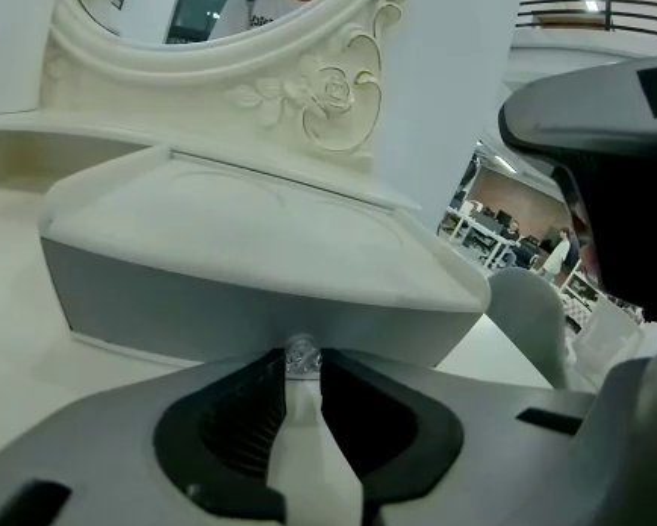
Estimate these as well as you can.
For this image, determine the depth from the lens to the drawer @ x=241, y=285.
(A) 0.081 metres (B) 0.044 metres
A
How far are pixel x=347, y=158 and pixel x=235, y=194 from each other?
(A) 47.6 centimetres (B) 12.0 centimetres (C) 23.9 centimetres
C
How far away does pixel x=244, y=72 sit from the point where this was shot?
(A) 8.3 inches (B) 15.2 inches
A
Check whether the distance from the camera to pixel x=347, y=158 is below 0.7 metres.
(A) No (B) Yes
B
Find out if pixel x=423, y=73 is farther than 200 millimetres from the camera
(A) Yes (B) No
A
